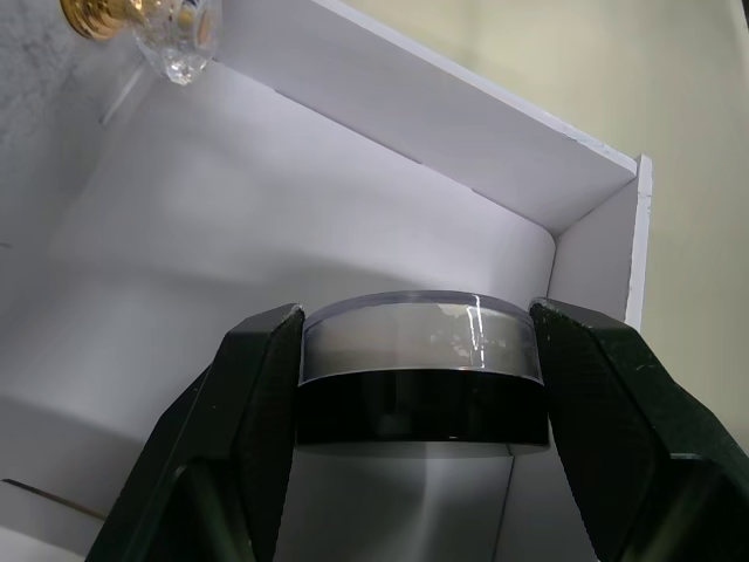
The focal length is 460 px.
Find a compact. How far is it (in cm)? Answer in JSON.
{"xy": [420, 369], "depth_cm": 7.4}
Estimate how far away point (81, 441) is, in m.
0.107
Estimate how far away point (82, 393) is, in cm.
11.3
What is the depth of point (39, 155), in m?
0.065
